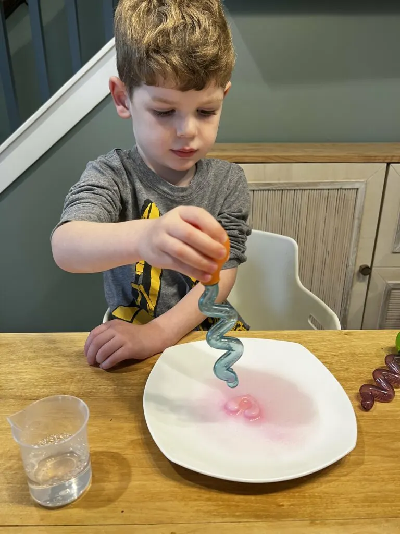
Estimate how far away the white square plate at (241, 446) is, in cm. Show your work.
Opposite edges: (142, 410), (353, 410)
True span: about 28.3 cm
Apparent span = 353 - 142 = 211 px
Focal length: about 440 px
Depth = focal length * true span / apparent span = 440 * 28.3 / 211 = 59.0 cm
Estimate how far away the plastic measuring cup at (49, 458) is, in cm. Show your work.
Opposite edges: (49, 396), (49, 507)
True span: about 13.0 cm
Apparent span = 507 - 396 = 111 px
Depth = focal length * true span / apparent span = 440 * 13.0 / 111 = 51.5 cm
